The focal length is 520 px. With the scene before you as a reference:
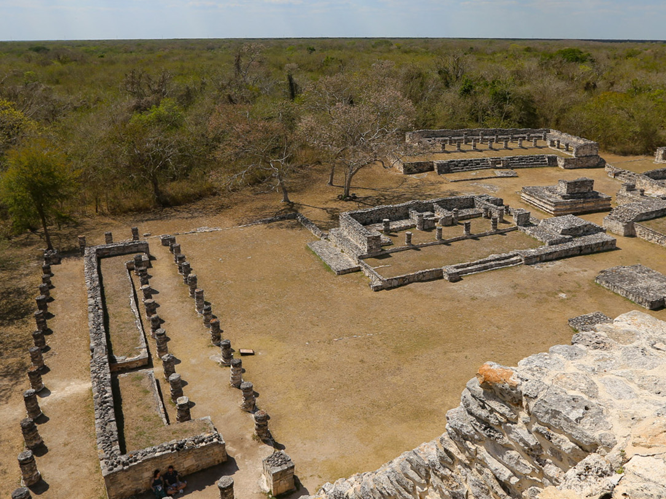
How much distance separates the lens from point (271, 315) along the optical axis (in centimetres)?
1700

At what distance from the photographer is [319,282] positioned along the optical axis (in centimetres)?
1924

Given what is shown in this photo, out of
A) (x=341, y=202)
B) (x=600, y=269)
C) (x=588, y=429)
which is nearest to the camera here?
(x=588, y=429)

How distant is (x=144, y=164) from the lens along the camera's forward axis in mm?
28700

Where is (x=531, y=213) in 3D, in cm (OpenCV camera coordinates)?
(1004, -179, 2527)

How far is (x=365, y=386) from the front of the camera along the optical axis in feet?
43.2

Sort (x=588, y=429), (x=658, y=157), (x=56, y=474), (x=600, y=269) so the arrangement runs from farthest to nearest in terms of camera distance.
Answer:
(x=658, y=157) > (x=600, y=269) > (x=56, y=474) > (x=588, y=429)

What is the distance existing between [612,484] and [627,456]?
0.37 metres

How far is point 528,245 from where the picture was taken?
21030 mm

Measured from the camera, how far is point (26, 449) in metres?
11.3

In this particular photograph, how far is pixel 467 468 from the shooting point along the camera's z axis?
5.32 meters

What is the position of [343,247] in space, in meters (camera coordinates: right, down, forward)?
(0.50, -0.09, 21.88)

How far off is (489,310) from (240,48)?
38831 millimetres

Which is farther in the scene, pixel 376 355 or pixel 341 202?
pixel 341 202

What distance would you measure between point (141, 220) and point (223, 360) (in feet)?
49.3

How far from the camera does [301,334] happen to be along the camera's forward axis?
1580cm

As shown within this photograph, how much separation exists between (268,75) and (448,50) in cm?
3115

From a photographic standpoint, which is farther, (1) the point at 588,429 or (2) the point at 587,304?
(2) the point at 587,304

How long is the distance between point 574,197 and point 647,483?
2408 centimetres

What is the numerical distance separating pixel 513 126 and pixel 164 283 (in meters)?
33.4

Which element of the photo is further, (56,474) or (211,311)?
(211,311)

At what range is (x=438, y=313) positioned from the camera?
16399mm

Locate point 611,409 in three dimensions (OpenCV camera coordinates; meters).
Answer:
(2.64, 1.52, 4.62)
